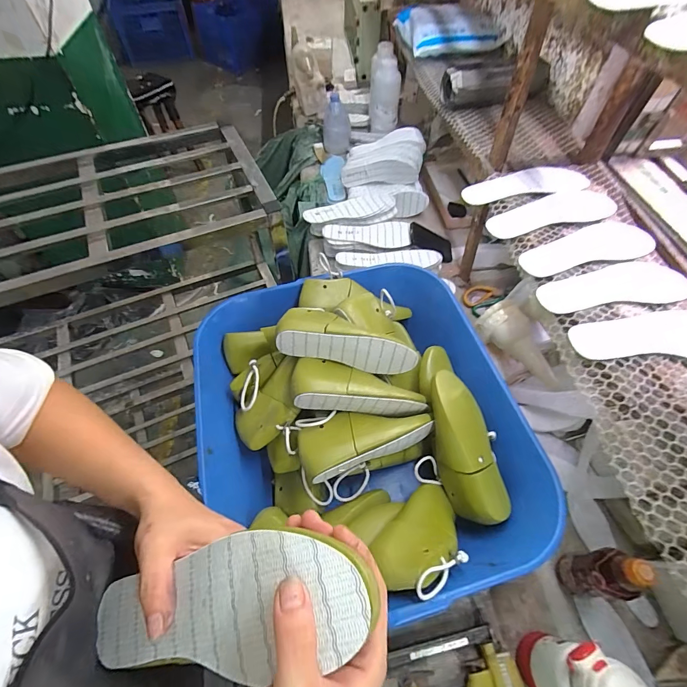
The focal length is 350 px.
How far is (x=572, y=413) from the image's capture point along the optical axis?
707 mm

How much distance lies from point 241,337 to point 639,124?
1.001m

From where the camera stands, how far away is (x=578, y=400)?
0.705m

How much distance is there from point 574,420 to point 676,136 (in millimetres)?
768

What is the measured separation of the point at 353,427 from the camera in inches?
23.05

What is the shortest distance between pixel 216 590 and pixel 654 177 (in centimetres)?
116.1

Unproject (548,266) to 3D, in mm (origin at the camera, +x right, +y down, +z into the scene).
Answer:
(320, -120, 551)

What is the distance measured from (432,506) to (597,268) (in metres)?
0.453

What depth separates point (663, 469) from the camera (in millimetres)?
409

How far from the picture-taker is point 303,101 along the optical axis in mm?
1428

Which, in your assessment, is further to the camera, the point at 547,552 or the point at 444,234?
the point at 444,234

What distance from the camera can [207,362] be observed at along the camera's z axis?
709mm

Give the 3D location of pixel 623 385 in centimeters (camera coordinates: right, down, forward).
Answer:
(35.2, 5.3, 44.2)

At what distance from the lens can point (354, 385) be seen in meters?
0.585

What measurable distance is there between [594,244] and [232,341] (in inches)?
26.09

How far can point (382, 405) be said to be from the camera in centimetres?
59.7

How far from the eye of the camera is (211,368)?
70.4cm

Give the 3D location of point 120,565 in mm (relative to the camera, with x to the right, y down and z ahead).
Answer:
(-200, 199, 315)

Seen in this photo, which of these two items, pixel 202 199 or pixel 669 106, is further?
pixel 669 106

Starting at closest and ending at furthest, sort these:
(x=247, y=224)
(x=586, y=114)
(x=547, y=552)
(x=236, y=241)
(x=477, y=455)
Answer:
(x=547, y=552) → (x=477, y=455) → (x=247, y=224) → (x=586, y=114) → (x=236, y=241)

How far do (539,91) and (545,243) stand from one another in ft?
1.718

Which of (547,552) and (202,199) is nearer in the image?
(547,552)

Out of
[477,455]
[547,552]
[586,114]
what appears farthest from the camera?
[586,114]
